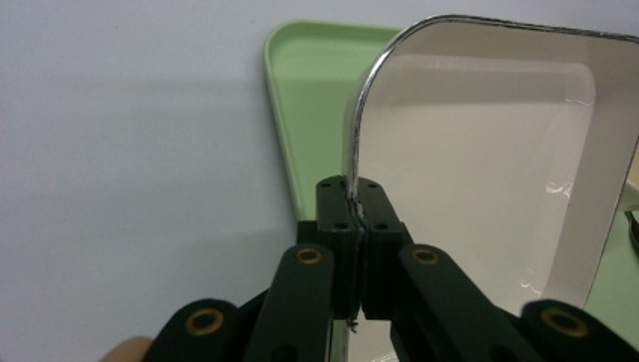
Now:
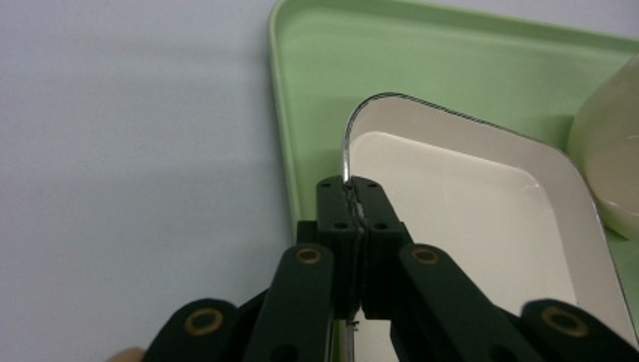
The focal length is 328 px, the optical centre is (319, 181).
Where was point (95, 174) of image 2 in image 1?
[143, 170]
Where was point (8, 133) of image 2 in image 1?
[78, 143]
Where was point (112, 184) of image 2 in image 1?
[156, 177]
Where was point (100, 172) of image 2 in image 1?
[146, 168]
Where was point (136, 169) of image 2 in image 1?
[172, 165]
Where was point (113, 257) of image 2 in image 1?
[162, 229]
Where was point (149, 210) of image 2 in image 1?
[185, 194]
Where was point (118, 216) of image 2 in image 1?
[162, 200]
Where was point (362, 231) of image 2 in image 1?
on the gripper
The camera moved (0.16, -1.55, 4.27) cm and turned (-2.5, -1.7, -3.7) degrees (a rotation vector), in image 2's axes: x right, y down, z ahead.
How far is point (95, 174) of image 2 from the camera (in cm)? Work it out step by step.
In image 1: (143, 170)
Lens distortion: small
With the camera's turn undone = (143, 170) rotated by (2.5, 1.7, 3.7) degrees = (156, 145)
Parallax in x = 156 - 95 = 61 px
Pixels from centre = 156 - 319 = -163 px
Depth = (focal length × move right - pixels from centre × move ahead) / parallax = (328 × 0.16 - (-163) × 4.27) / 61 = (52.48 - (-696.01)) / 61 = 748.49 / 61 = 12.3 cm
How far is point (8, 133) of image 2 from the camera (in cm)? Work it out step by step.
In image 1: (78, 143)
Lens distortion: small
With the camera's turn undone = (78, 143) rotated by (2.5, 1.7, 3.7) degrees = (94, 114)
Parallax in x = 94 - 8 = 86 px
Pixels from centre = 94 - 319 = -225 px
Depth = (focal length × move right - pixels from centre × move ahead) / parallax = (328 × 0.16 - (-225) × 4.27) / 86 = (52.48 - (-960.75)) / 86 = 1013.23 / 86 = 11.8 cm
